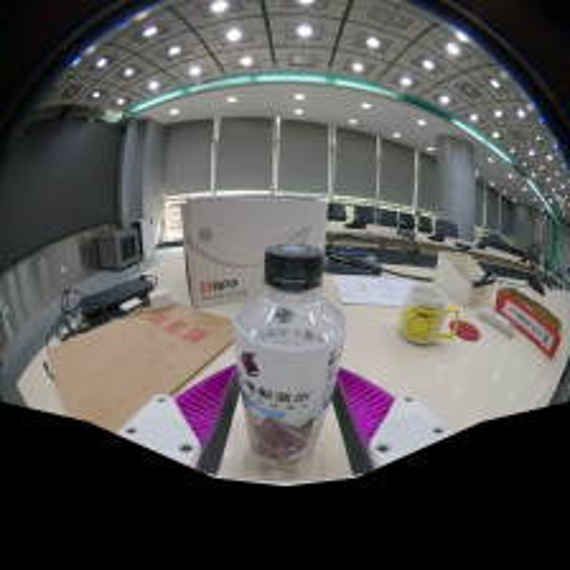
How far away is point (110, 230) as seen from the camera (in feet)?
10.271

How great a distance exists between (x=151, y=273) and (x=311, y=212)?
54.6 cm

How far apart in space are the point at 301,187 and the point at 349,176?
128.6 centimetres

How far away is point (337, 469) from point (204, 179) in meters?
5.431

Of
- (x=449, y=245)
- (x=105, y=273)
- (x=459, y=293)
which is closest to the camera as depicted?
(x=459, y=293)

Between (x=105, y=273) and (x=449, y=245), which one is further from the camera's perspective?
(x=105, y=273)

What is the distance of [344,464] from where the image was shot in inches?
6.03

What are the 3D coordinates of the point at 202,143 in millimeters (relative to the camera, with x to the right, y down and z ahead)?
(-1971, -3281, 4169)

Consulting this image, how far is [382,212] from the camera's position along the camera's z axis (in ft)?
16.275

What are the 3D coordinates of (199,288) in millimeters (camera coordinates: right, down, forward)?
(-178, 10, 433)

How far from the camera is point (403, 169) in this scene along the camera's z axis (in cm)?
496.7

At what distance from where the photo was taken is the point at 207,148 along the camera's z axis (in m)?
4.240

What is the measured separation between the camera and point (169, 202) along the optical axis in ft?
14.810

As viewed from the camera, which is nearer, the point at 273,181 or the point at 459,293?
the point at 459,293

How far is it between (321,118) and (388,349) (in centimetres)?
540.3

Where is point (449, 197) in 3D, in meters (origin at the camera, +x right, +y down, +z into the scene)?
(3.450, -1.835, 3.468)

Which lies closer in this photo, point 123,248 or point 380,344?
point 380,344

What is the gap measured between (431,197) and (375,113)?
11.473 ft

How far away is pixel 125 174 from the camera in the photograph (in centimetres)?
302.4

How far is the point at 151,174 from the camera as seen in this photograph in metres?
3.662

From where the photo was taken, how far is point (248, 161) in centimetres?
453.1

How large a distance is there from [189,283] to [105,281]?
3359 mm

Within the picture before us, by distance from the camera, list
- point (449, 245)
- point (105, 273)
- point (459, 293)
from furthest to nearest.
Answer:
point (105, 273) > point (449, 245) > point (459, 293)
